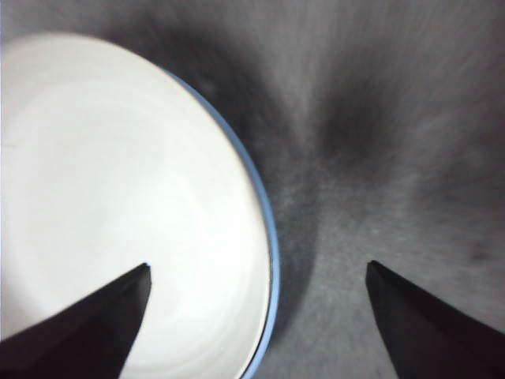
Could you work out how far sideways the hand must move to line up with the white plate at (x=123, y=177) in cm? Digits only. Positive means right. -7.4
Forward distance along the approach axis, fingertips to the white plate in cm? Digits only. 7.9
